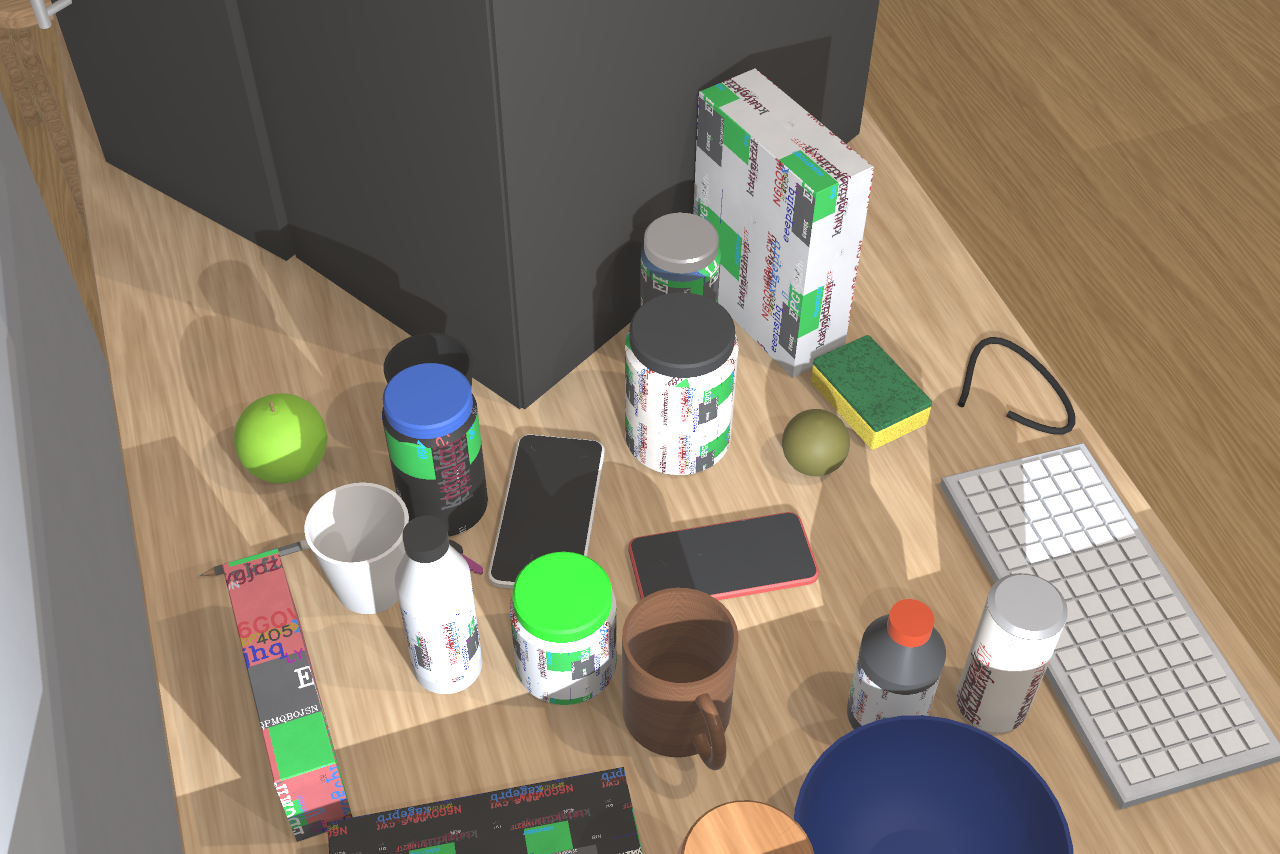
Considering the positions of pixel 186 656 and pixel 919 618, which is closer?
pixel 919 618

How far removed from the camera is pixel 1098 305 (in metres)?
2.413

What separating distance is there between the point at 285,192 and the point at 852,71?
0.552m

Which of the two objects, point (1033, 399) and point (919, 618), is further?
point (1033, 399)

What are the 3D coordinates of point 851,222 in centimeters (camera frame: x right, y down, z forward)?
(17.1, -16.5, 119.0)

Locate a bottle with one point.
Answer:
[437,608]

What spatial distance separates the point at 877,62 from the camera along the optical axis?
2839 mm

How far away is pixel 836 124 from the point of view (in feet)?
4.806

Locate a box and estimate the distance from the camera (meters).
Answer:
(286, 695), 0.987 meters

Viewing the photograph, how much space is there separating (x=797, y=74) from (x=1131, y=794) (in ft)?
2.262

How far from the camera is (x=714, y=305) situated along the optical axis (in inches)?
45.88

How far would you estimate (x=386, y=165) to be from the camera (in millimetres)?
1175

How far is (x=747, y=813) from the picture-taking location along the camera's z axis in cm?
87.3

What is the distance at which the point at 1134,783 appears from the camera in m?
1.029

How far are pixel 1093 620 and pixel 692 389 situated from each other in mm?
350

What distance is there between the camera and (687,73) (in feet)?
3.925

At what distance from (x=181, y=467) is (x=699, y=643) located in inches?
18.40

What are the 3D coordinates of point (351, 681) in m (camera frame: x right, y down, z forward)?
(-0.214, 0.189, 1.096)

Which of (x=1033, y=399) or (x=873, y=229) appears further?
(x=873, y=229)
